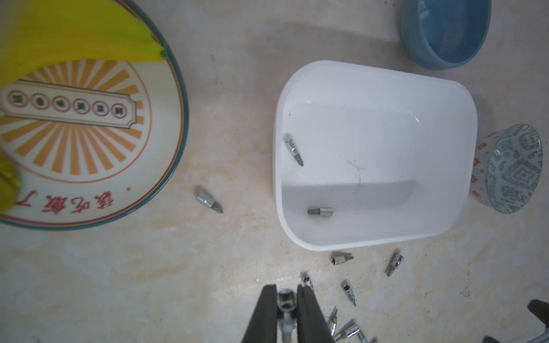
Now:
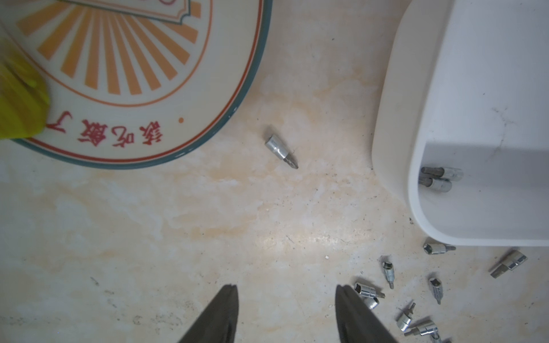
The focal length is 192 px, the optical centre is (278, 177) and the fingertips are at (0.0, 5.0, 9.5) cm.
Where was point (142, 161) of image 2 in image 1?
[95, 221]
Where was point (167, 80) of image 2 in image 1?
[118, 162]
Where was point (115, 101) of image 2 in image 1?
[75, 179]
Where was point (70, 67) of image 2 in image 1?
[41, 160]
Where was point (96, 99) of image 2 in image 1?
[60, 179]
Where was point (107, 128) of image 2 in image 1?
[67, 199]
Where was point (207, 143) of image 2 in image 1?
[150, 202]
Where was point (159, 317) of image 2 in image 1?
out of view
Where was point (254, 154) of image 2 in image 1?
[188, 206]
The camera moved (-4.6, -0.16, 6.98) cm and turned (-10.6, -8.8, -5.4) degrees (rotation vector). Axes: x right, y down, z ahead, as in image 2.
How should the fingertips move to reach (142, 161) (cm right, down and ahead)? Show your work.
In image 1: (95, 221)
Lens distortion: small
With the camera's turn undone = (95, 221) rotated by (10.6, 8.8, 5.4) degrees = (145, 168)
Disparity in y = 168 − 161 = 7 px, too small to triangulate
Estimated depth ≈ 12.8 cm
Right of the camera = (x − centre x) × depth / focal length = (142 − 278) × 12.8 / 192 = -9.1 cm
Down from the camera = (y − centre y) × depth / focal length = (161 − 177) × 12.8 / 192 = -1.1 cm
From the fingertips = (right, down, depth) − fingertips = (-9.1, -1.1, 12.8) − (0.0, 5.0, 9.5) = (-9.1, -6.1, 3.3) cm
Between the fingers? no
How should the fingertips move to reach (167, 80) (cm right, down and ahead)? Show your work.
In image 1: (118, 162)
Lens distortion: small, but non-square pixels can throw off triangulation
Estimated depth ≈ 12.8 cm
Right of the camera ≈ -7.4 cm
Down from the camera ≈ -6.1 cm
From the fingertips = (right, down, depth) − fingertips = (-7.4, -6.1, 12.8) − (0.0, 5.0, 9.5) = (-7.4, -11.1, 3.3) cm
Between the fingers? no
